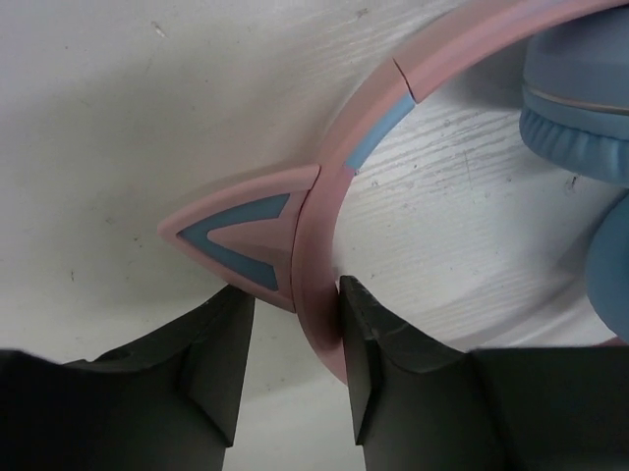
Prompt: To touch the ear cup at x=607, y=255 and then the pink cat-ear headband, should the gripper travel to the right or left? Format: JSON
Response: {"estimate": "left"}

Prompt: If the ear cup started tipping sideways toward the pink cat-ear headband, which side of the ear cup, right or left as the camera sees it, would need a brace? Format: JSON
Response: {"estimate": "left"}

